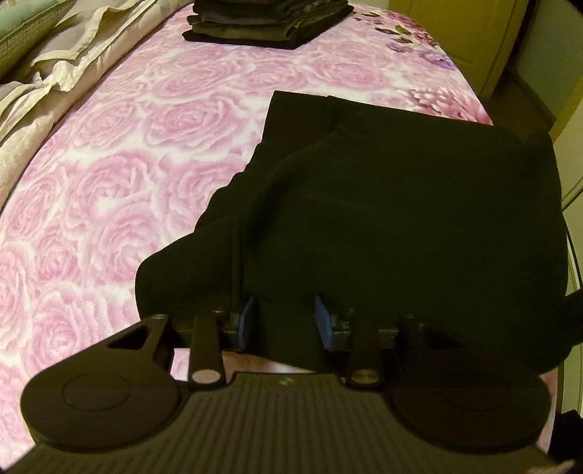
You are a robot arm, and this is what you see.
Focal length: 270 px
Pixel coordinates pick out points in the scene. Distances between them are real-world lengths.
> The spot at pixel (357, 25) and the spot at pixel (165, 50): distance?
43.7 cm
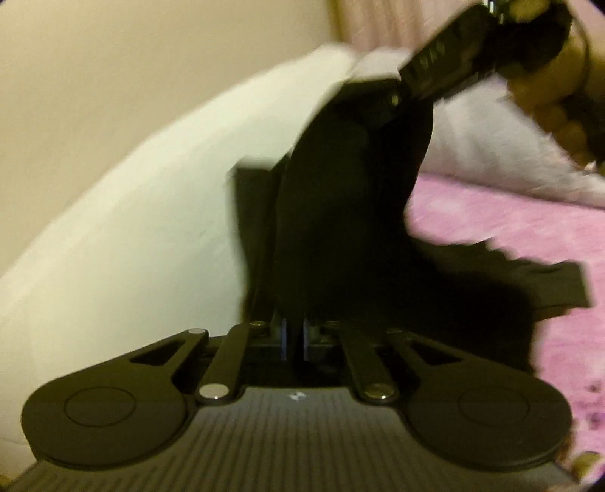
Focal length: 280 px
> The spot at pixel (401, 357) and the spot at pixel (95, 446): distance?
8.2 cm
